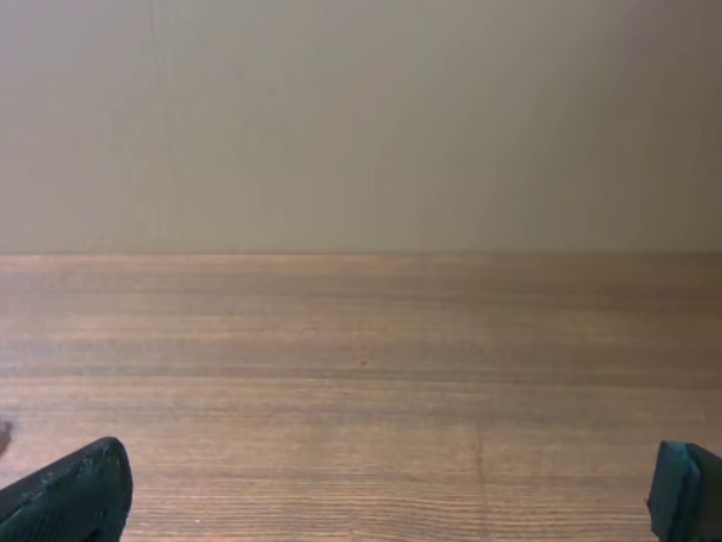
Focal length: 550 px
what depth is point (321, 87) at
roughly 55.3 cm

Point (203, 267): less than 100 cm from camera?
yes

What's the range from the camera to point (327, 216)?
roughly 61.4 cm

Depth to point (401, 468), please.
roughly 34.0 cm

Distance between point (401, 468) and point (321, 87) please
roughly 37.8 cm

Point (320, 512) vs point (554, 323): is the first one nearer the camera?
yes

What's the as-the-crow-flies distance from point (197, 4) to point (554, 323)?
roughly 44.5 cm

